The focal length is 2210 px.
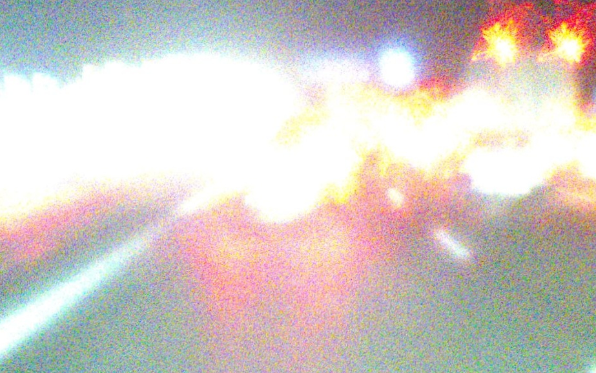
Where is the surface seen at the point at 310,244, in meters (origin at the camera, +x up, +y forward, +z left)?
(-0.75, 29.14, -0.17)

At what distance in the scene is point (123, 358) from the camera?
14.3 meters

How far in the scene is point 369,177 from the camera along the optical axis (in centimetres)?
2913

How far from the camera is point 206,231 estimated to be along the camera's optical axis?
29.1 m

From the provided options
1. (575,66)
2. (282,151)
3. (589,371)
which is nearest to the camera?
(589,371)

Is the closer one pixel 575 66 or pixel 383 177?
pixel 383 177

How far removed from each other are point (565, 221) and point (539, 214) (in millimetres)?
493

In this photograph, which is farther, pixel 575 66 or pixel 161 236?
pixel 575 66

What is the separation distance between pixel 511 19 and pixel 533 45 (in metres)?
1.15

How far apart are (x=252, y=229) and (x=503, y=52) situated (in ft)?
148

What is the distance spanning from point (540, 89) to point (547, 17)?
236cm

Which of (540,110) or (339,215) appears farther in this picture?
(540,110)

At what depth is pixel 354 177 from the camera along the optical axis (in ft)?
95.5

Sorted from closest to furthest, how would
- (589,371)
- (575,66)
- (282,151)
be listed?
(589,371) → (282,151) → (575,66)

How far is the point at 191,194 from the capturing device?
29.1m

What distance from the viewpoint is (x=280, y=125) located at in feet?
95.5

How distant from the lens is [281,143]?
1140 inches

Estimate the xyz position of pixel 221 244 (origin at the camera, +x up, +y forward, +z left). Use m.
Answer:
(-0.75, 29.08, 1.00)

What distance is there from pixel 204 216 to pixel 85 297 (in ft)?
31.5

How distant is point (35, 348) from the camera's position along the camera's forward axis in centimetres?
1560

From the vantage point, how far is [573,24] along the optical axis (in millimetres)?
72903

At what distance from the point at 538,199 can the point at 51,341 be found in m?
25.0

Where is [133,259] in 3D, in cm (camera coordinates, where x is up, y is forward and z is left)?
(-82, 2501, 186)
